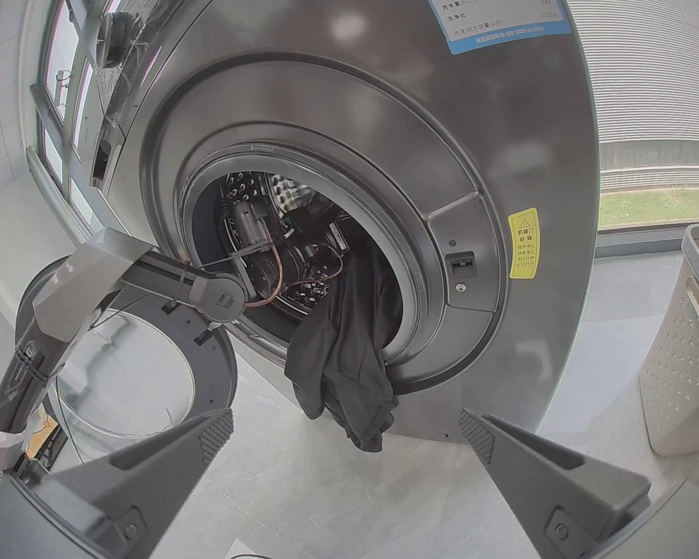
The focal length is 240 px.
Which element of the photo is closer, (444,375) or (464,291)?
(464,291)

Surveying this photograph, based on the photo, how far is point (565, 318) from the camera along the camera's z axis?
16.0 centimetres

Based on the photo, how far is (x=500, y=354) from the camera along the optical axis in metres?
0.216

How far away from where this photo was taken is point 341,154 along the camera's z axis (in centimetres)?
15.6

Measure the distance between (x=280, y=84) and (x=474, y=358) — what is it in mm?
293

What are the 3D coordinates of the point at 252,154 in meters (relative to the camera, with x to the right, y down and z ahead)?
(-0.076, -0.100, 0.174)

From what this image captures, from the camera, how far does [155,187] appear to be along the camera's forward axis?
0.239 metres

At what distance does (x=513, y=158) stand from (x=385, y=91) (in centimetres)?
8.0

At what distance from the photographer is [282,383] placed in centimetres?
53.9

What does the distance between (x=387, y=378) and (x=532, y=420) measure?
23.3cm

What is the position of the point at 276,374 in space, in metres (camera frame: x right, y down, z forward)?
(-0.159, 0.208, 0.500)

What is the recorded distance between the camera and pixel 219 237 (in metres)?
0.330

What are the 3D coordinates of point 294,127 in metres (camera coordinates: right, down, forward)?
(-0.037, -0.106, 0.151)

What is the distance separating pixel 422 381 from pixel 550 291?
0.207 meters

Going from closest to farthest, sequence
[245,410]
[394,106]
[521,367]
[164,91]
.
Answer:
[394,106]
[164,91]
[521,367]
[245,410]

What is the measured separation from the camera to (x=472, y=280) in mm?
182

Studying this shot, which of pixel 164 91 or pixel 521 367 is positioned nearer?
pixel 164 91

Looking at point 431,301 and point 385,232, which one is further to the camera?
point 431,301

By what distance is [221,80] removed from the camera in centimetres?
13.4

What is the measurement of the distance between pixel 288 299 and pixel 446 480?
18.93 inches

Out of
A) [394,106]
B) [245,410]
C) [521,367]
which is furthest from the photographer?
[245,410]

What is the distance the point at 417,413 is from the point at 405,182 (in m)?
0.375

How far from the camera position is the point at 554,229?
126 millimetres
